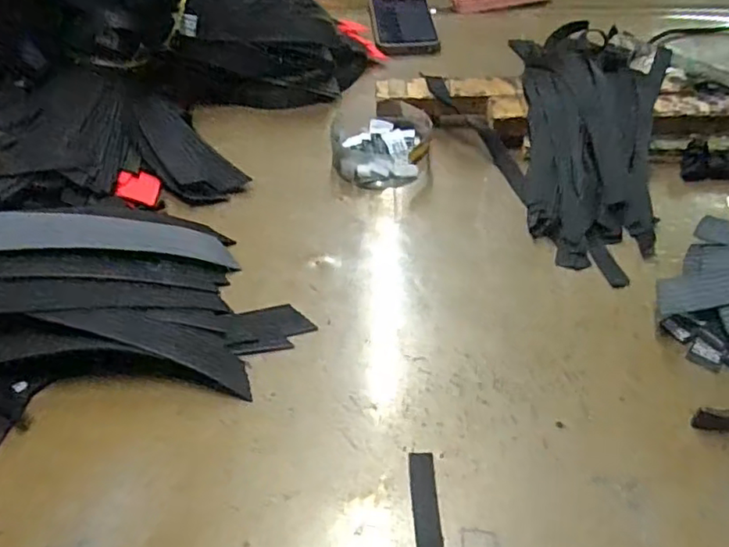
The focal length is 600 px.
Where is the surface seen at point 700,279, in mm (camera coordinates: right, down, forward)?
(277, 5, 479)

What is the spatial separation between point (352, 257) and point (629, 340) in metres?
0.236

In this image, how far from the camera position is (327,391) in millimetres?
435

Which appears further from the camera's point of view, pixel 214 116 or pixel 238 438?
pixel 214 116

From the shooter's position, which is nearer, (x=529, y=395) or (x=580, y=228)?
(x=529, y=395)

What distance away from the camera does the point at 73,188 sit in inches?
21.42

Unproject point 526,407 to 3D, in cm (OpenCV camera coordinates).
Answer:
(11.4, 9.4, 41.4)

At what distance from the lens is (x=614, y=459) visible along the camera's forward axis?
38.9 centimetres

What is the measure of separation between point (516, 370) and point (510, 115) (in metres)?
0.276

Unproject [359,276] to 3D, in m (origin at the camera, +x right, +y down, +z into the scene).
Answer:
(-0.004, 0.002, 0.507)

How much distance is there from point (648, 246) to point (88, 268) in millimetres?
465

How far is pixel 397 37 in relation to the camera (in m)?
0.786

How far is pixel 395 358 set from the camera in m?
0.449

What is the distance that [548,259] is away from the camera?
0.511 meters

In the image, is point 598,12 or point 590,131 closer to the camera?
point 590,131

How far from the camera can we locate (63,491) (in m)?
0.399

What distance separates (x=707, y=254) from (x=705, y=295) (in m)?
0.044

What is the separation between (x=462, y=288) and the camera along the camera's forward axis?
1.608ft

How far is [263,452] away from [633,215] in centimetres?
38.0

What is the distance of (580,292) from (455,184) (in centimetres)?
17.1

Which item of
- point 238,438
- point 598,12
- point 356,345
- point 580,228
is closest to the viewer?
point 238,438

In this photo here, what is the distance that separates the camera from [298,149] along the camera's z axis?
0.641m

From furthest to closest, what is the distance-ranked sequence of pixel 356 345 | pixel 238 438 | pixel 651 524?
pixel 356 345
pixel 238 438
pixel 651 524
